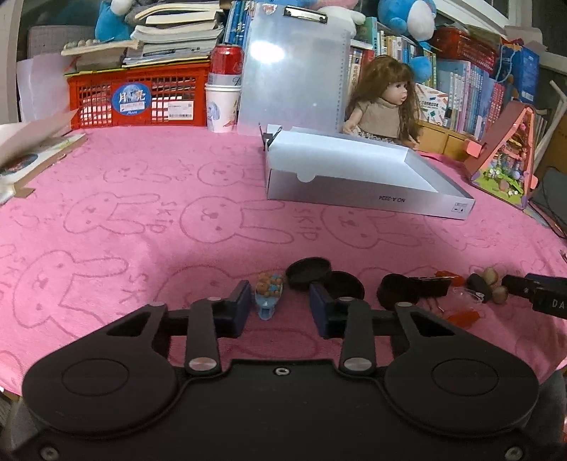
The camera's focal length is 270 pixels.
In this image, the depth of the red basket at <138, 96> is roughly 482 mm.
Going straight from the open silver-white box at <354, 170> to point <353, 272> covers 234 mm.
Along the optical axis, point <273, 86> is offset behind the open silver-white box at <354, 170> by 91 mm.
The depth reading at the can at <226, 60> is 412 mm.
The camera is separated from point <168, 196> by 264 mm.
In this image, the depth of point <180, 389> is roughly 49 mm.
